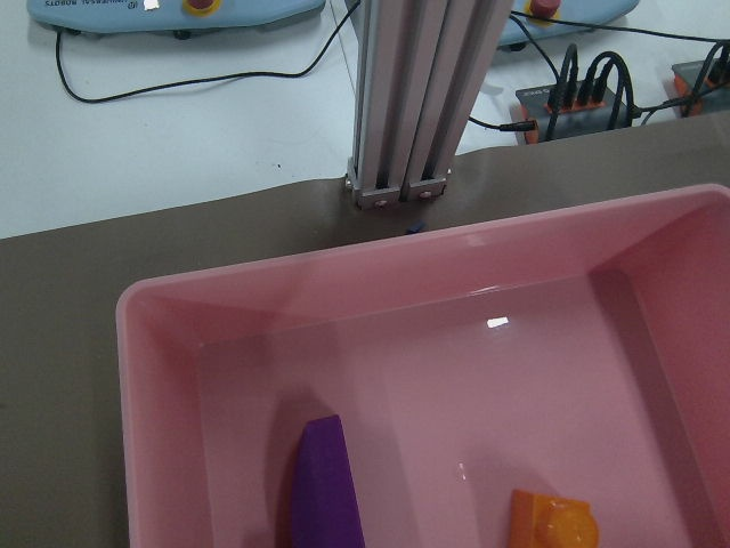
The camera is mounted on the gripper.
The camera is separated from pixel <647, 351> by 14.1 inches.
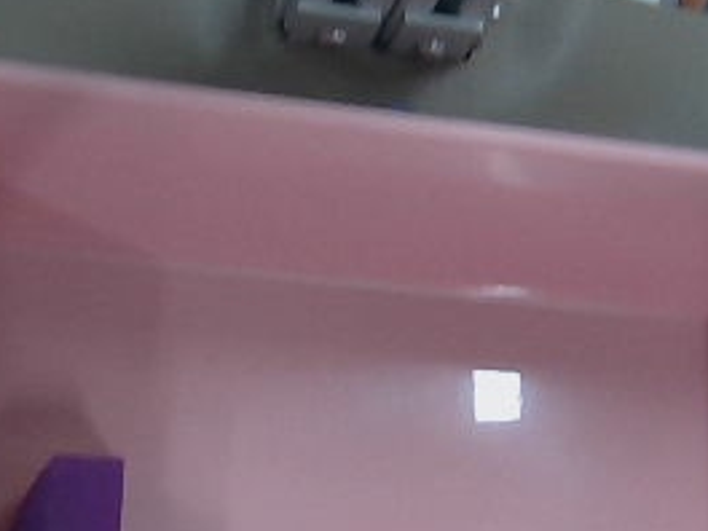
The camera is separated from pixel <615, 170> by 12.7 inches.
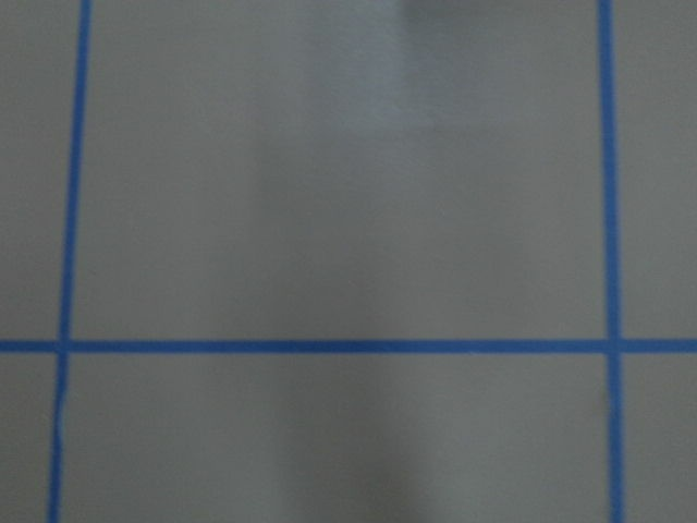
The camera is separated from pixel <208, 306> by 14.8 inches.
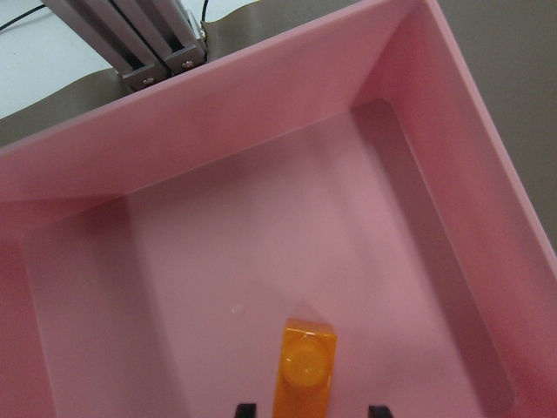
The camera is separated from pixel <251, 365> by 10.7 inches.
